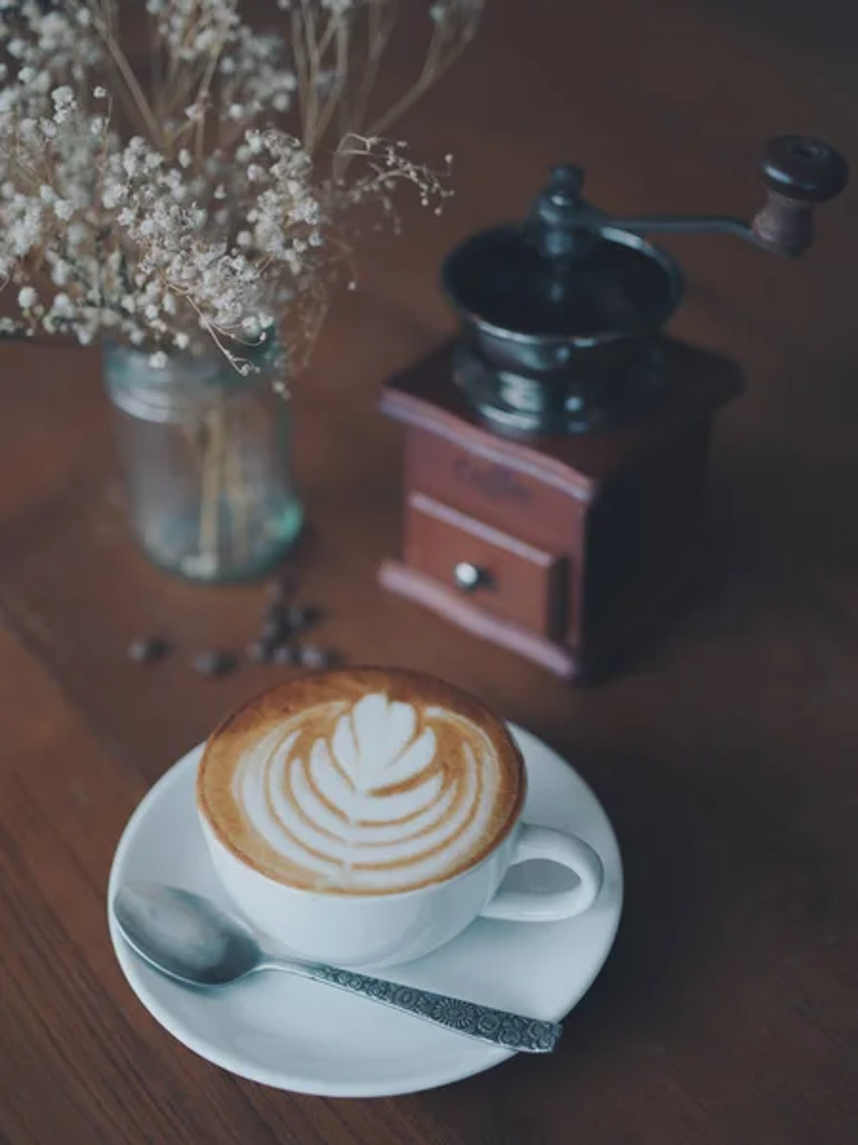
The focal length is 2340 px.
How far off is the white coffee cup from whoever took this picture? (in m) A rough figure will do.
about 0.69 meters
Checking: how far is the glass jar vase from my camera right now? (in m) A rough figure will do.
about 0.88 meters
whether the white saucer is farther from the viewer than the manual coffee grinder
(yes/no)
no
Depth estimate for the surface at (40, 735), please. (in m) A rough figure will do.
about 0.81 meters
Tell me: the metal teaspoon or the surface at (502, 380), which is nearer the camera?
the metal teaspoon
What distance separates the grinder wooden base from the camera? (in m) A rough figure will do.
about 0.82 meters
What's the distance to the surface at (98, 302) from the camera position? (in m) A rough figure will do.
about 0.78 meters
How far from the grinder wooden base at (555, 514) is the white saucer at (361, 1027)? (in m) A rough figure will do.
about 0.21 meters
